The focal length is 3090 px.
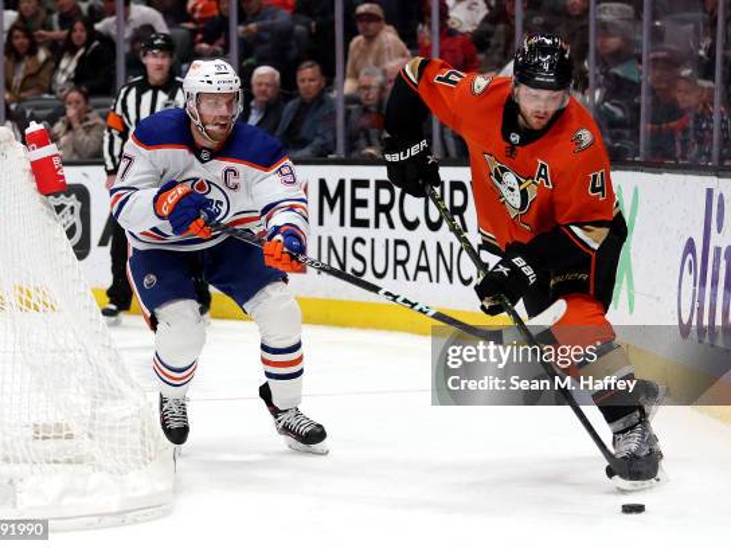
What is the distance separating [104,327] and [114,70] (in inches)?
326

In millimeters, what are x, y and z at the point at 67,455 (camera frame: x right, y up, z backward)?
(-707, -432, -7334)

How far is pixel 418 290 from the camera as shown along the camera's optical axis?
13524 millimetres

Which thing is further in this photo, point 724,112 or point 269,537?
point 724,112

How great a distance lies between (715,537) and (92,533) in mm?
1349

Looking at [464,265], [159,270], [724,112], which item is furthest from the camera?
[464,265]

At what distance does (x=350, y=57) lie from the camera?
1451cm

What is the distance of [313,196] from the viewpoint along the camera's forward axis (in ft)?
47.1

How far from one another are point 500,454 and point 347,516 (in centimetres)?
156

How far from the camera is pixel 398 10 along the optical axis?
1411 cm

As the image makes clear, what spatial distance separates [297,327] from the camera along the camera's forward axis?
27.7 feet

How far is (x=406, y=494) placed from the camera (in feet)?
24.8

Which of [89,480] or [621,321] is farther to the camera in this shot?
[621,321]

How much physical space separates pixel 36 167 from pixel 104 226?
25.9ft

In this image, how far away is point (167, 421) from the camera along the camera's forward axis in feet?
27.8

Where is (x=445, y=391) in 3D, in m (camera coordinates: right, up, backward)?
(0.27, -0.39, -10.31)

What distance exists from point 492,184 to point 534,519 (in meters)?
1.46

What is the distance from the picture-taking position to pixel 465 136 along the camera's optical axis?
8360 millimetres

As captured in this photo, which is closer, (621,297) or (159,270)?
(159,270)

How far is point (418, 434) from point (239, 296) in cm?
100

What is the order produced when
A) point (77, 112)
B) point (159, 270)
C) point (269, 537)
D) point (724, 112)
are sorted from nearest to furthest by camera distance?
point (269, 537)
point (159, 270)
point (724, 112)
point (77, 112)

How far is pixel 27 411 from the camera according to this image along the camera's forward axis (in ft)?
24.2

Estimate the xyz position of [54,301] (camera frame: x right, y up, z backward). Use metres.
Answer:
(-0.75, -0.07, -7.40)
